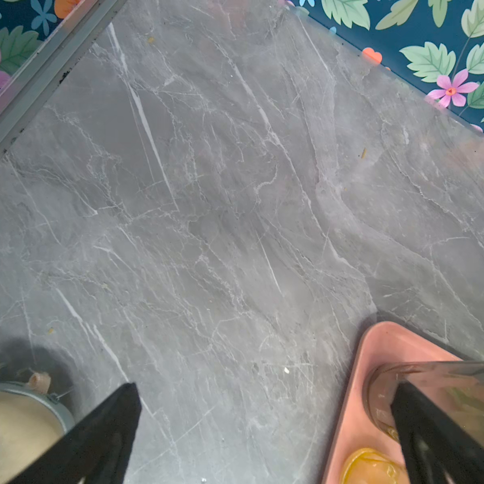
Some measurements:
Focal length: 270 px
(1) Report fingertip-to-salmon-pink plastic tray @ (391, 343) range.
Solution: 9.2 inches
